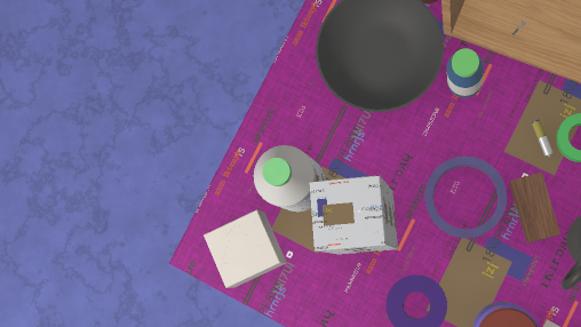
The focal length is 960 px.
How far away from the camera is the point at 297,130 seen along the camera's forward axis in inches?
46.66

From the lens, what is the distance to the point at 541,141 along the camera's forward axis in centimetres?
112.3

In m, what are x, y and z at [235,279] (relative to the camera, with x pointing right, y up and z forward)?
(-0.064, -0.135, 1.131)

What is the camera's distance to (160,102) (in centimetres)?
212.4

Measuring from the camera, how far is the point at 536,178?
1.092 metres

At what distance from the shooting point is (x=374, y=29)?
1.178m

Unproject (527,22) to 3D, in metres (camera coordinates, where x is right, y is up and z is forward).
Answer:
(0.287, 0.170, 1.141)

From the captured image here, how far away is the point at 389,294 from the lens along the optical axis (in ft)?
3.690

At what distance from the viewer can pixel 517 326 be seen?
988 mm

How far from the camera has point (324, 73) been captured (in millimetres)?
1149

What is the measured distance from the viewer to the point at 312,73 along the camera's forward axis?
3.904ft
